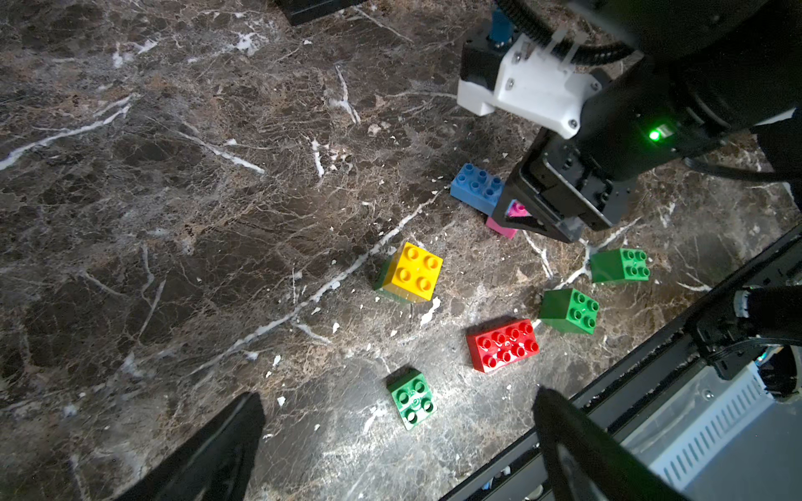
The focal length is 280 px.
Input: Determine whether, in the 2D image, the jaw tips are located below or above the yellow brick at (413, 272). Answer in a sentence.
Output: In the 2D image, the jaw tips are below the yellow brick at (413, 272).
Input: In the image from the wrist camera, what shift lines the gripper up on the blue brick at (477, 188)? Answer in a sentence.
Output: 8.6 cm right and 0.5 cm up should do it.
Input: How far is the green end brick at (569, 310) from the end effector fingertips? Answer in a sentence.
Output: I'd put it at 24.5 cm.
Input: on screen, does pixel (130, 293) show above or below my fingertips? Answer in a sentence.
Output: Pixel (130, 293) appears above the fingertips in the frame.
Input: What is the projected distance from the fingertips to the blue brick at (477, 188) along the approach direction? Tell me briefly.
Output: Still 21.8 cm.
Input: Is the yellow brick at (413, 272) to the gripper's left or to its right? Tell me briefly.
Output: Right, as far as I can tell.
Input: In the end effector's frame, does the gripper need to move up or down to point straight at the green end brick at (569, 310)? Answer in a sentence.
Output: In the end effector's frame, pointing straight at the green end brick at (569, 310) requires the gripper to move down.
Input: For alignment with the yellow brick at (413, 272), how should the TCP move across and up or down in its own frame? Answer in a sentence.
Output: In the gripper's frame, pointing the fingers straight at the yellow brick at (413, 272) calls for a shift of 1.5 cm right and 2.1 cm down.
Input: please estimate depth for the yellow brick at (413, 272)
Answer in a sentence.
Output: It's 20.3 cm away.
